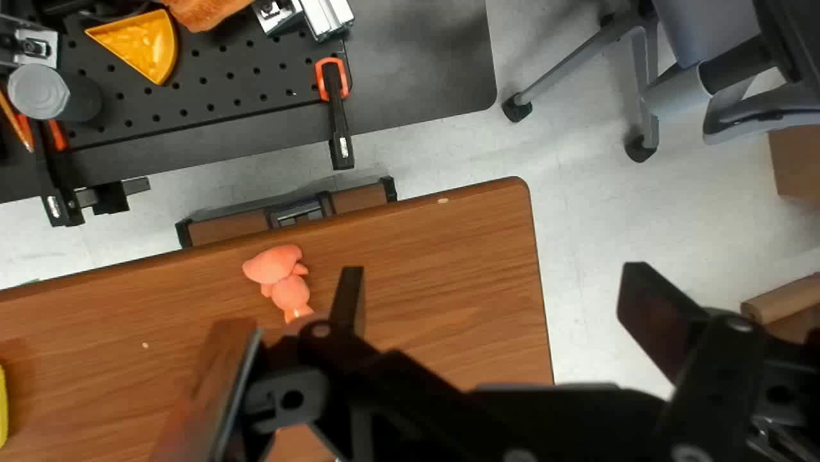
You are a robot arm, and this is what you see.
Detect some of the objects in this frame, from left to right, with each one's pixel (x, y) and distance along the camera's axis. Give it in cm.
silver metal bracket: [34, 43]; 39.9 cm
gray cylindrical container: [38, 92]; 37.1 cm
yellow object: [147, 42]; 41.6 cm
orange toy figurine: [278, 271]; 42.4 cm
orange and black clamp: [332, 78]; 44.2 cm

